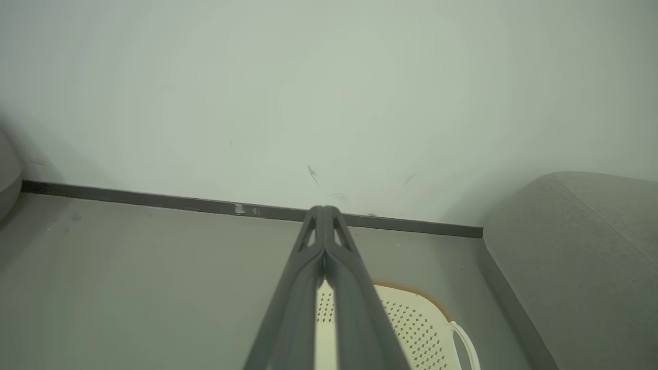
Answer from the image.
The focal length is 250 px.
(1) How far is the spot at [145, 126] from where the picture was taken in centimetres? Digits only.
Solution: 58.0
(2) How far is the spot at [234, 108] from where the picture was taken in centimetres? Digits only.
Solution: 55.3
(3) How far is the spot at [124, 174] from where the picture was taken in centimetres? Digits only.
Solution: 66.1
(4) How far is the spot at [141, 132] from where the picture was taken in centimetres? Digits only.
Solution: 58.8
